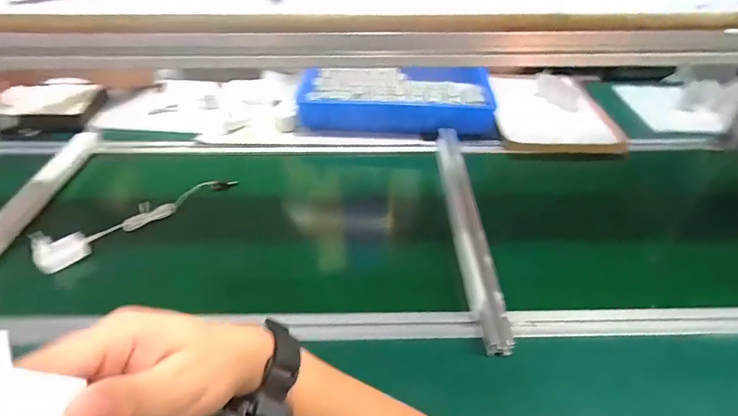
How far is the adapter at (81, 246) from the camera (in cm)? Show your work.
Edges: (30, 245), (238, 183)
Actual size ≈ 36.9 cm
Apparent size = √((238 − 30)² + (245 − 183)²) = 217 px
Focal length ≈ 420 px
Distance = focal length × actual size / apparent size = 420 × 36.9 / 217 = 71.4 cm
